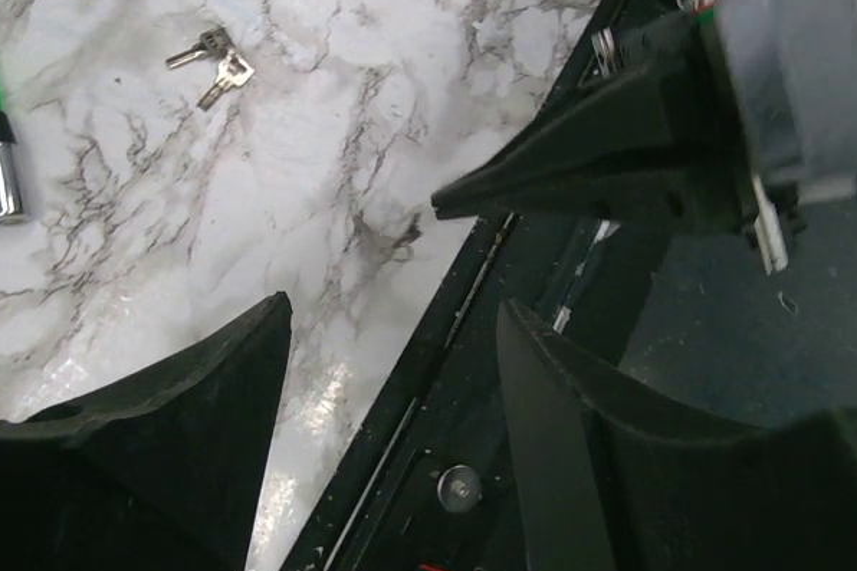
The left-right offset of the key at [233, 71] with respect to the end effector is 10.7 cm to the left.
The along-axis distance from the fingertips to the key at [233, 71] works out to 22.2 cm.
